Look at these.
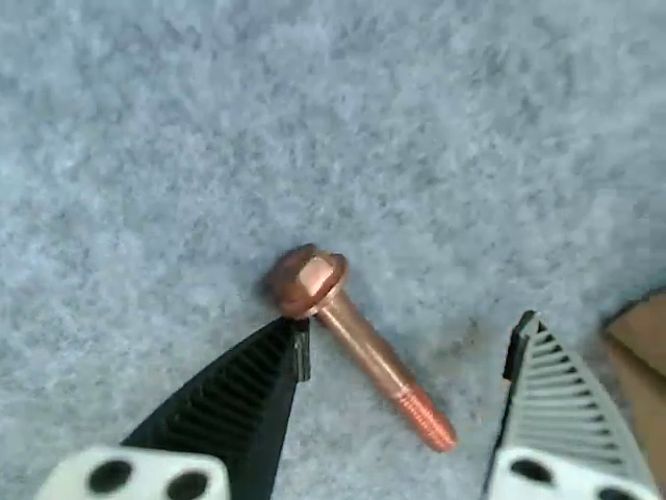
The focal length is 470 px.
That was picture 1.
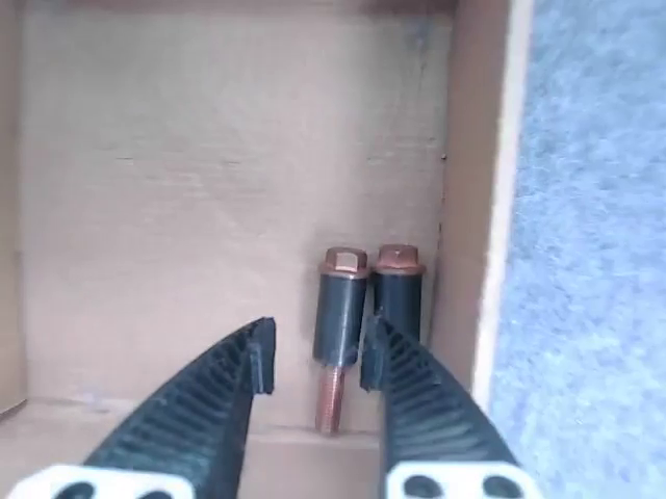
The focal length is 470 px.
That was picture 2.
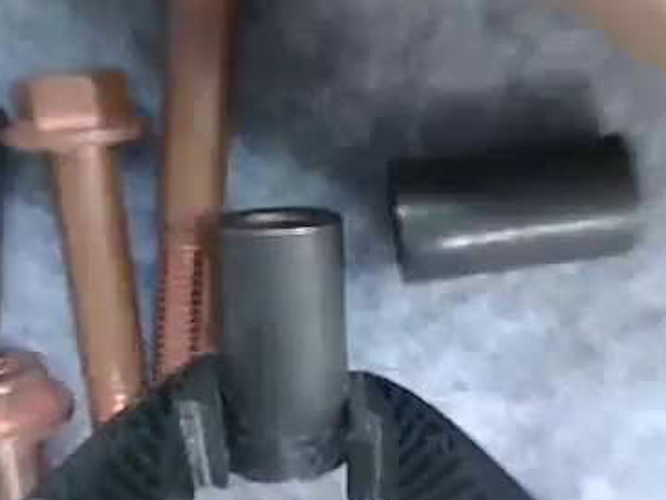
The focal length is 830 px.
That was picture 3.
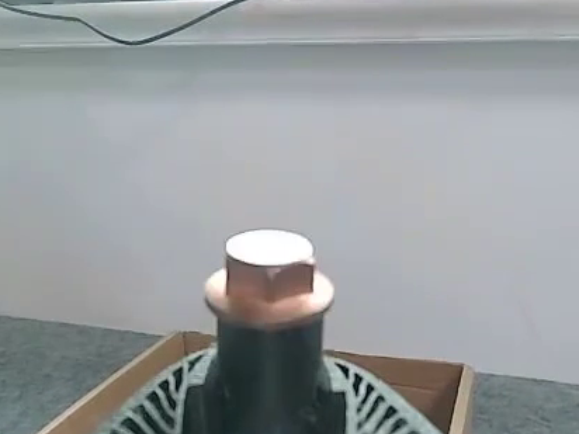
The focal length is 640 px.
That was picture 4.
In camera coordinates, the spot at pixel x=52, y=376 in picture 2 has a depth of 210 mm.
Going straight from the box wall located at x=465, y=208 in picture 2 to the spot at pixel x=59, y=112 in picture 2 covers 170 mm.
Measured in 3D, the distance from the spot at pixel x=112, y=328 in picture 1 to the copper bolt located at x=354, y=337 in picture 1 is 58 mm.
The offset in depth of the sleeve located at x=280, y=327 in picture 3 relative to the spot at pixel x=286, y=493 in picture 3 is -37 mm.
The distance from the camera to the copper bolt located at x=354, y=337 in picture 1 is 114 mm.
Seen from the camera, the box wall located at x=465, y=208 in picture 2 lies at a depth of 147 mm.
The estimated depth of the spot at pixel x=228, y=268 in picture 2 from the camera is 204 mm.
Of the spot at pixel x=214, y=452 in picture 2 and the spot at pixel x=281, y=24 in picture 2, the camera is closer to the spot at pixel x=214, y=452 in picture 2.
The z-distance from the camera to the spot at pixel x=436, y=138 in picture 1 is 106 mm.
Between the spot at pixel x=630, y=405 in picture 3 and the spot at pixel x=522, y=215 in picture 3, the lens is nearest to the spot at pixel x=522, y=215 in picture 3.
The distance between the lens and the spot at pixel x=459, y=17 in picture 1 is 98 mm.
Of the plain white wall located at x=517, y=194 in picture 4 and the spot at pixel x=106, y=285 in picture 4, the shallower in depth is the plain white wall located at x=517, y=194 in picture 4.
